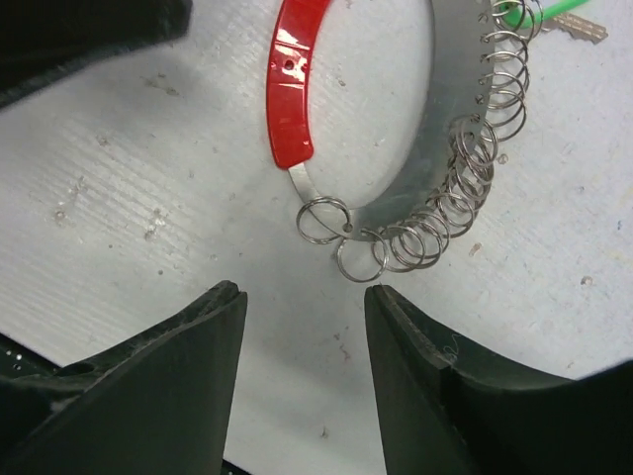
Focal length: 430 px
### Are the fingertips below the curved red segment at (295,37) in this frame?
Yes.

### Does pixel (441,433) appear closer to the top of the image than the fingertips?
No.

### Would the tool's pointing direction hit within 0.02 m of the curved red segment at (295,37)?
No.

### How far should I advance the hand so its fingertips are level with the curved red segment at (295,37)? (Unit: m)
0.09

